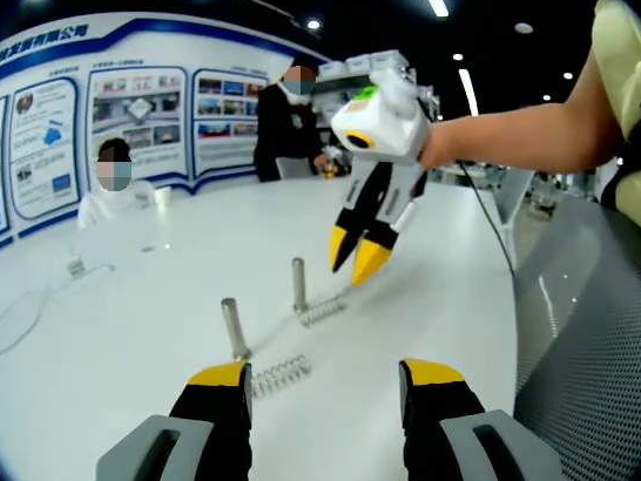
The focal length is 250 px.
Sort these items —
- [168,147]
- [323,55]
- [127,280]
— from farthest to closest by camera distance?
[323,55] > [168,147] > [127,280]

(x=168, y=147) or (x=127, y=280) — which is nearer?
(x=127, y=280)

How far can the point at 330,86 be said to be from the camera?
2522 millimetres

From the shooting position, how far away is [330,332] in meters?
0.225

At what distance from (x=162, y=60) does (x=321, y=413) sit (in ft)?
8.418

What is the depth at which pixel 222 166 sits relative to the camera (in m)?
2.305

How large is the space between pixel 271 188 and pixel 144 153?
1.450 m

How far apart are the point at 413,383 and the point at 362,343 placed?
0.132 m

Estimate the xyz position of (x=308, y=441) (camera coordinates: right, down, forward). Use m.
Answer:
(-0.008, 0.126, 0.119)

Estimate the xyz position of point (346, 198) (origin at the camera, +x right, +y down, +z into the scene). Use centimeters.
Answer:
(2.9, -4.5, 26.6)

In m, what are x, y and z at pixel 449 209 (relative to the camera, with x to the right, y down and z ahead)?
(0.422, -0.104, 0.737)

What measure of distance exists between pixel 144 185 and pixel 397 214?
1.395 meters

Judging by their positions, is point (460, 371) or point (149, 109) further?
point (149, 109)

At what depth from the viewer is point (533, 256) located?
27.6 centimetres

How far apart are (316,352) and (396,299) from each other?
0.121 m

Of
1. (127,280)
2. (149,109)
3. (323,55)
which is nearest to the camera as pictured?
(127,280)

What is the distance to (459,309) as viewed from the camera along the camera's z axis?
0.246 metres

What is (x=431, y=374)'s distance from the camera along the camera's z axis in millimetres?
85

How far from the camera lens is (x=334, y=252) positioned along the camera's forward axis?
0.260m

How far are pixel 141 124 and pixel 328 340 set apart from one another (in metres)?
2.254

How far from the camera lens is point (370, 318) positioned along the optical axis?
0.800 ft

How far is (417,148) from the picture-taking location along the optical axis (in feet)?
0.671

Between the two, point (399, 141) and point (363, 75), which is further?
point (363, 75)
